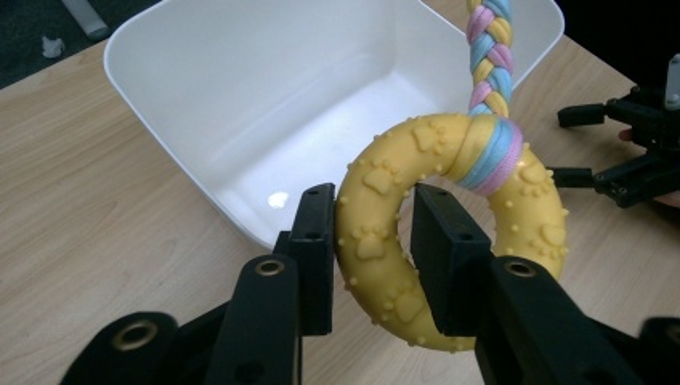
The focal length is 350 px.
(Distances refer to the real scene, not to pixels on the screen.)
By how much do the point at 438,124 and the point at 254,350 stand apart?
0.066m

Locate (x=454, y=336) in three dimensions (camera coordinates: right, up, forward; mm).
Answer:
(25, -31, 76)

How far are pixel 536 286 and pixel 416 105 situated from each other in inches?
13.24

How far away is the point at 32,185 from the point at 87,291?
0.115m

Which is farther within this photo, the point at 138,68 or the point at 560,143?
the point at 560,143

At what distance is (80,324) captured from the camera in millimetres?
268

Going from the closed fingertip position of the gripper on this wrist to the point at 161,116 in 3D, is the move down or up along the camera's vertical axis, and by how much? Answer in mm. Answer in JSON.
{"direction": "up", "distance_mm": 62}

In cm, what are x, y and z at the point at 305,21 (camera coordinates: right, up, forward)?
(-3.1, 15.1, 30.6)

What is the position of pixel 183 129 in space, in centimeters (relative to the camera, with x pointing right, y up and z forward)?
(-12.5, 5.1, 27.7)

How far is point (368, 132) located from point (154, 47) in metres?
0.206

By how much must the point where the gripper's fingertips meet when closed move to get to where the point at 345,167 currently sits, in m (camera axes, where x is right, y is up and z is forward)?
(-0.004, 0.032, 0.227)

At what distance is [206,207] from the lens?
314mm

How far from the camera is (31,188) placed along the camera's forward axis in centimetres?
30.6

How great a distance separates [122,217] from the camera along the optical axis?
0.996ft

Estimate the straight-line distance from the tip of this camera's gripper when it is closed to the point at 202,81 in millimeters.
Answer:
210

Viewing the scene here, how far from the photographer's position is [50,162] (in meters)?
0.317

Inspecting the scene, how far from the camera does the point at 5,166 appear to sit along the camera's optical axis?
0.312 m

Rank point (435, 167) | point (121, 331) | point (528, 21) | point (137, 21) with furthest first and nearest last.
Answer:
point (528, 21) → point (137, 21) → point (435, 167) → point (121, 331)

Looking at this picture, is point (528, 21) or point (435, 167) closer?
point (435, 167)

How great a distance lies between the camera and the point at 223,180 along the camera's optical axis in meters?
0.318

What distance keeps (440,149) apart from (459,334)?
0.043 metres

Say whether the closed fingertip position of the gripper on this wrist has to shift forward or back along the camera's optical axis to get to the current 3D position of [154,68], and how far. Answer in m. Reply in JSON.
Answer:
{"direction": "forward", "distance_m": 0.108}

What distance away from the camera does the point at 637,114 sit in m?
0.325

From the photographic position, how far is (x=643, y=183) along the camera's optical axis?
0.932ft

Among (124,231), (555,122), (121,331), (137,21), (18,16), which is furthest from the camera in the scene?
(18,16)

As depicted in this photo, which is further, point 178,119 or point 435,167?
point 178,119

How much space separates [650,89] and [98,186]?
52.4 centimetres
